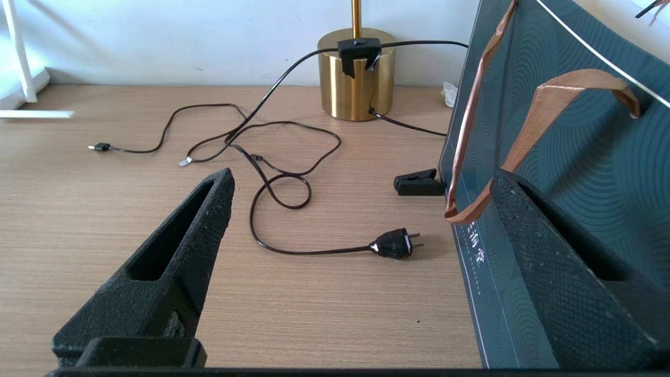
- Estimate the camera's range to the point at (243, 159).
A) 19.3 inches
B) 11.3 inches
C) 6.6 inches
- A
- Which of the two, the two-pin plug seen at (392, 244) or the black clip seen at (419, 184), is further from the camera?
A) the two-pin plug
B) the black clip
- B
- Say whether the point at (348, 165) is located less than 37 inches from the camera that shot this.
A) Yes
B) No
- A
